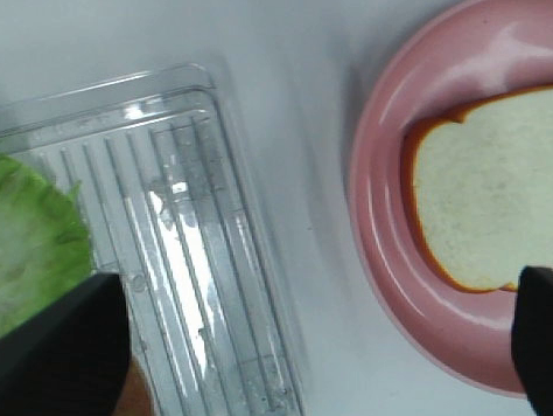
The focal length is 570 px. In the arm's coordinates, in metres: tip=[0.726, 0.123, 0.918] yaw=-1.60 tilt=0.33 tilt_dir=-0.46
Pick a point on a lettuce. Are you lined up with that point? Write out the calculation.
Lettuce: pixel (20, 248)
Going straight down, the gripper lands at: (261, 196)
Gap right in the picture ≈ -0.113 m
Gap up in the picture ≈ -0.021 m
Picture right, in the arm's axes = (cos(yaw), sin(yaw)) = (cos(-1.60), sin(-1.60)) = (-0.029, -1.000)
Picture up, in the arm's axes = (-sin(yaw), cos(yaw)) = (1.000, -0.029)
Move = gap right × picture right + gap up × picture up = -0.113 × (-0.029, -1.000) + (-0.021) × (1.000, -0.029) = (-0.018, 0.114) m
New position = tip + move = (0.726, 0.123) + (-0.018, 0.114) = (0.708, 0.237) m
Length of the move = √((-0.018)² + 0.114²) = 0.115 m
Lined up (within 0.02 m)? 0.115 ≥ 0.02, so no
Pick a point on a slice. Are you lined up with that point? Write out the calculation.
Slice: pixel (523, 178)
Going straight down, the gripper lands at: (261, 196)
Gap right in the picture ≈ 0.133 m
Gap up in the picture ≈ 0.014 m
Picture right, in the arm's axes = (cos(yaw), sin(yaw)) = (cos(-1.60), sin(-1.60)) = (-0.029, -1.000)
Picture up, in the arm's axes = (-sin(yaw), cos(yaw)) = (1.000, -0.029)
Move = gap right × picture right + gap up × picture up = 0.133 × (-0.029, -1.000) + 0.014 × (1.000, -0.029) = (0.010, -0.133) m
New position = tip + move = (0.726, 0.123) + (0.010, -0.133) = (0.736, -0.010) m
Length of the move = √(0.010² + (-0.133)²) = 0.133 m
Lined up (within 0.02 m)? 0.133 ≥ 0.02, so no
